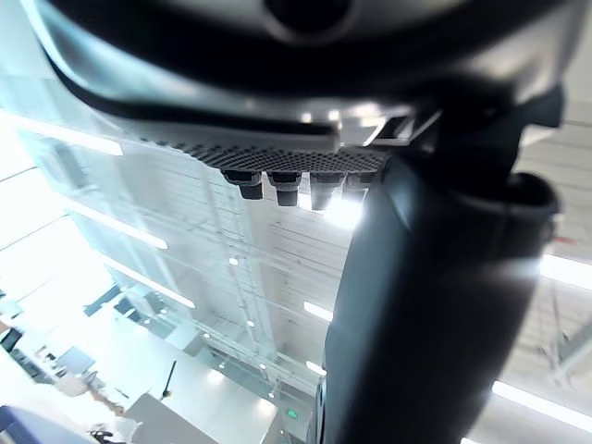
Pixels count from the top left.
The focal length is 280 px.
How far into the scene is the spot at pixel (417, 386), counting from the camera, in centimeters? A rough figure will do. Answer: 5
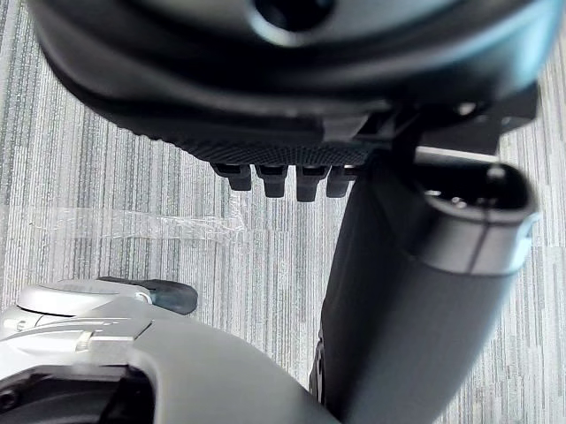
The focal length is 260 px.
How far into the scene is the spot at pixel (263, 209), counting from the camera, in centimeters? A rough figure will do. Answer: 65
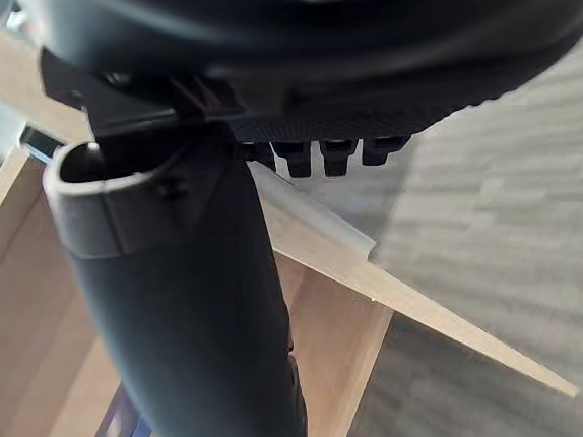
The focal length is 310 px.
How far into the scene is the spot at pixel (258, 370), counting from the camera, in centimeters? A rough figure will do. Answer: 7
